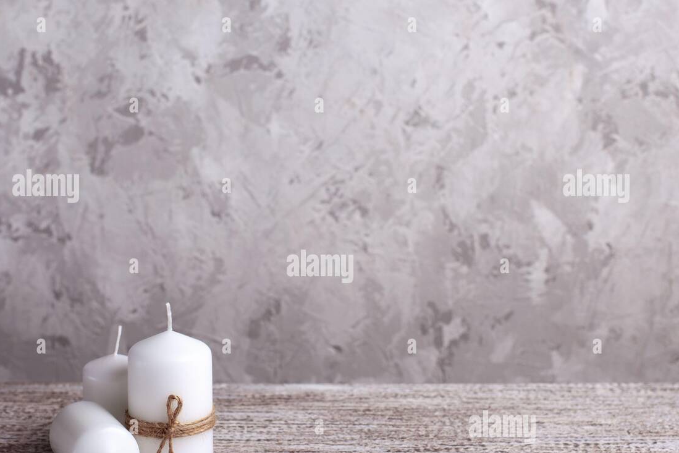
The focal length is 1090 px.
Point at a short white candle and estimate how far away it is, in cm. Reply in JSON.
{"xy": [153, 392], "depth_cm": 63.3}
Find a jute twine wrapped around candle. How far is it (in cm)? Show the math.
Position in the image: (170, 427)
Edge pixels: (131, 432), (215, 416)
Size in the image = sqrt((215 - 131)^2 + (432 - 416)^2) = 86 px
Physical size ≈ 5.0 cm
Depth = focal length * physical size / size in the image = 1090 * 5.0 / 86 = 63.4 cm
